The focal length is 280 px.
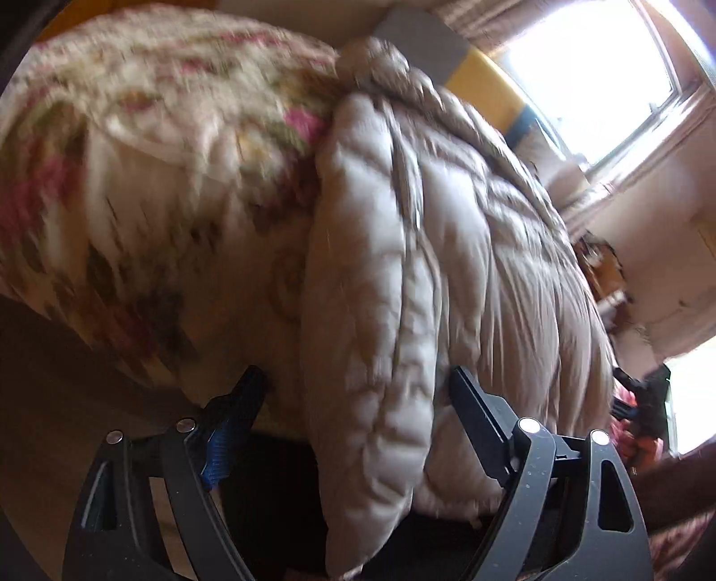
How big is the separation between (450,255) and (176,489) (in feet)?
0.433

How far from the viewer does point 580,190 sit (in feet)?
5.003

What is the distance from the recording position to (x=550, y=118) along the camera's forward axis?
1171 millimetres

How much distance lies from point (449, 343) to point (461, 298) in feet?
0.070

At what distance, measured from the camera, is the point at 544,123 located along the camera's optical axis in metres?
0.992

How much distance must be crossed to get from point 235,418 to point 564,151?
2196 millimetres

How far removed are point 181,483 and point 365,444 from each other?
54mm

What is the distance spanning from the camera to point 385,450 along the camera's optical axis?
0.075 m

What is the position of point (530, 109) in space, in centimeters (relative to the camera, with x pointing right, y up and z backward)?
(84.0, 93.1, -93.1)

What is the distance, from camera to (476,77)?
0.832 metres

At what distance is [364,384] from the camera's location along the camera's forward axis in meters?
0.082

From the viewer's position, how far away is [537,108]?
3.731ft

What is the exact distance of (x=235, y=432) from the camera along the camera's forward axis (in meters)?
0.077

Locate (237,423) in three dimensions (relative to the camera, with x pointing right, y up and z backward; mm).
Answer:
(-41, -42, -79)

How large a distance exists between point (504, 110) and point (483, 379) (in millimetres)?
1368

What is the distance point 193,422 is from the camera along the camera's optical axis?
0.069 m

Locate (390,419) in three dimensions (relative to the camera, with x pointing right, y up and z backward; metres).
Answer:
(0.009, -0.038, -0.079)
